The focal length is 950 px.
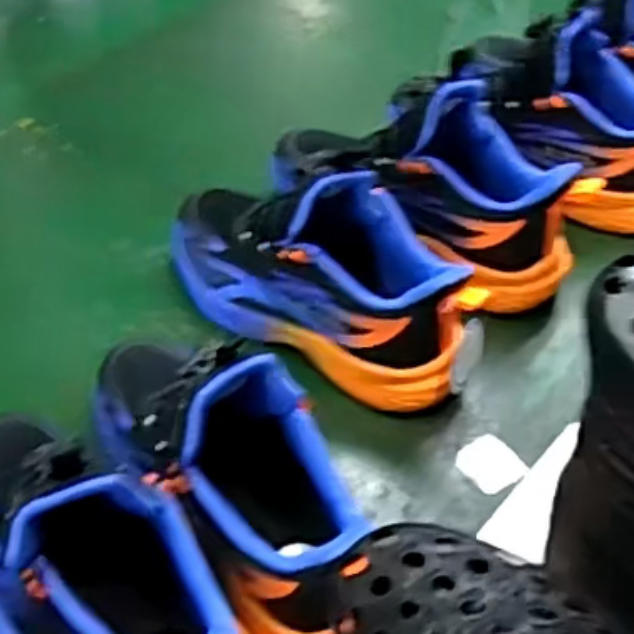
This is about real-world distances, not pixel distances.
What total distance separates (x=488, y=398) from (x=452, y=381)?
0.051 metres

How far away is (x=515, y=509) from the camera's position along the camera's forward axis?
0.560 meters

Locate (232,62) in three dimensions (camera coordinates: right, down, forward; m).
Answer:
(-0.111, -0.332, 1.248)

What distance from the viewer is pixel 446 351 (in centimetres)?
61.6

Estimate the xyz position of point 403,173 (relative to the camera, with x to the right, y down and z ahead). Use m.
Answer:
(0.060, -0.099, 0.662)

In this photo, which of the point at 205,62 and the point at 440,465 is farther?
the point at 205,62

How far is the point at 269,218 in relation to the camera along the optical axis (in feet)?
2.165

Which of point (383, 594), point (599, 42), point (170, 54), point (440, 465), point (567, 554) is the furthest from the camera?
point (170, 54)

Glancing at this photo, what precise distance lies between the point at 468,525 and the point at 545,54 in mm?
356

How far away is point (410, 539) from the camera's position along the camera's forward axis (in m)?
0.355

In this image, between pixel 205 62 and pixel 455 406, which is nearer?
pixel 455 406

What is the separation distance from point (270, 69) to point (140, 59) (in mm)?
170

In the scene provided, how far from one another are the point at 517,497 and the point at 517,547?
3.4 cm

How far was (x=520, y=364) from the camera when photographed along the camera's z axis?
27.26 inches

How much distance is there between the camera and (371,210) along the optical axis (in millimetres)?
627

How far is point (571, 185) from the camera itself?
0.636 m

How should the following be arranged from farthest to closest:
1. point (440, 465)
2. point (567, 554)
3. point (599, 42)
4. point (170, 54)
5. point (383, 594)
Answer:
point (170, 54) > point (599, 42) > point (440, 465) > point (567, 554) > point (383, 594)

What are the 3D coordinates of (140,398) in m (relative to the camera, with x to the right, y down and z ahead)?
(-0.110, 0.051, 0.586)

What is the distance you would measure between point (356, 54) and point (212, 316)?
0.696 m

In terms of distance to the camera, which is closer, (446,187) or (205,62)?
(446,187)

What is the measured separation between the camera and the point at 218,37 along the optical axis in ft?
4.073

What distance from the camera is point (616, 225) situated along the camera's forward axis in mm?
767
